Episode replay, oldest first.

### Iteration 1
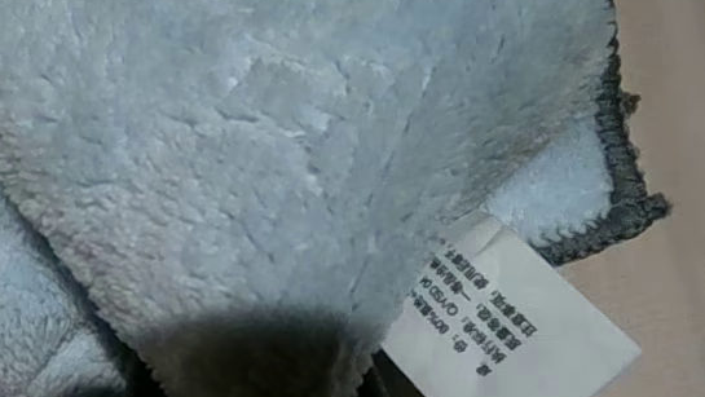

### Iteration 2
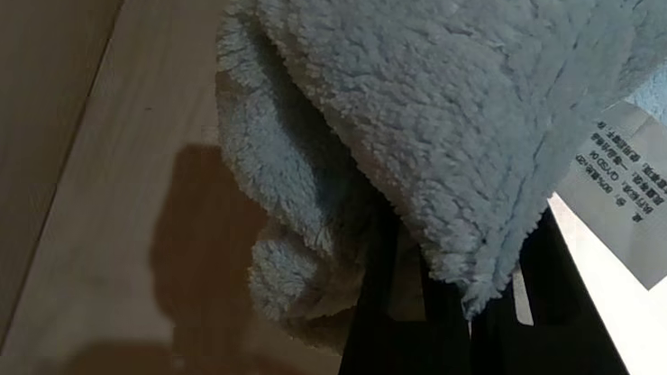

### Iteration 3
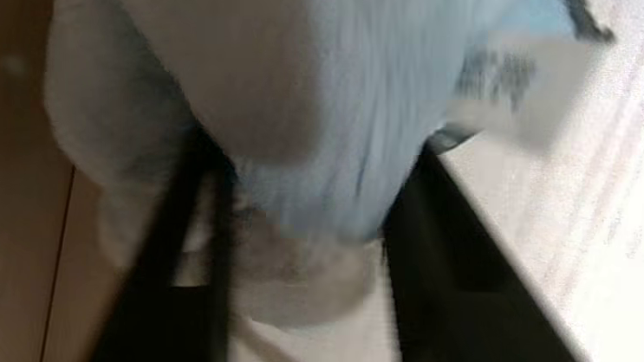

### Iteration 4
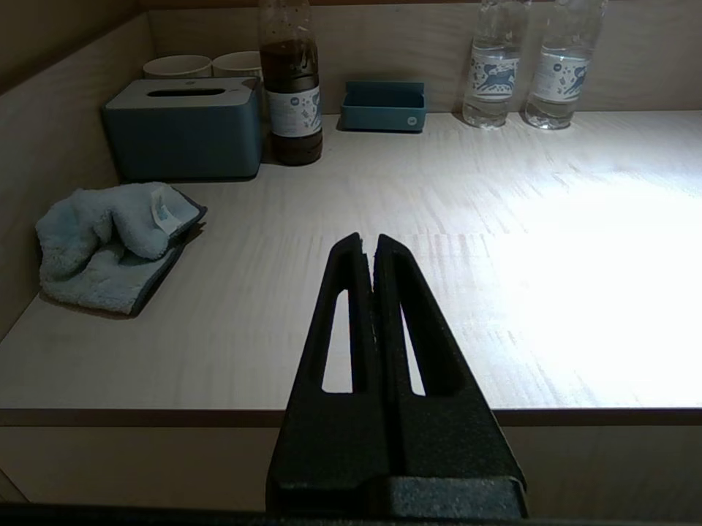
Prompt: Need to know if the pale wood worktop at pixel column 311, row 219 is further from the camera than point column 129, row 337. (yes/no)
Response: Yes

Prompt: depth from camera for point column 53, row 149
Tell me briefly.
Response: Roughly 414 mm from the viewpoint.

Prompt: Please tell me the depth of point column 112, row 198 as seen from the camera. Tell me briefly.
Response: Looks like 394 mm.

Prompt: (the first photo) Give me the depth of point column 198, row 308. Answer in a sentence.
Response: It's 87 mm away.

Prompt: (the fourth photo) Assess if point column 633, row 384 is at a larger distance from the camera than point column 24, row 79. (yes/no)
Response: No

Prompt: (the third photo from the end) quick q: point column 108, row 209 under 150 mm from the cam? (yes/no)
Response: No

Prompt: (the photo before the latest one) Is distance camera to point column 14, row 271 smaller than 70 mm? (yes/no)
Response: No

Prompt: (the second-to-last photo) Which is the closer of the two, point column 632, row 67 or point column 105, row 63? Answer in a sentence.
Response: Point column 105, row 63 is in front.

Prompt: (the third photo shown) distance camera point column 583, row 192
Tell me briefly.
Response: Roughly 207 mm.

